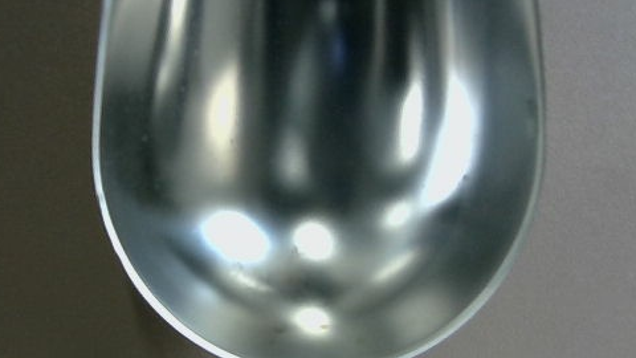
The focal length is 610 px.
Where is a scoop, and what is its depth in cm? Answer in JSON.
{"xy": [318, 133], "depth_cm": 14.9}
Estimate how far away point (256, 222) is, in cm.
14.9
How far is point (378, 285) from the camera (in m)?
0.152
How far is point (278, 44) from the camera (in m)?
0.148
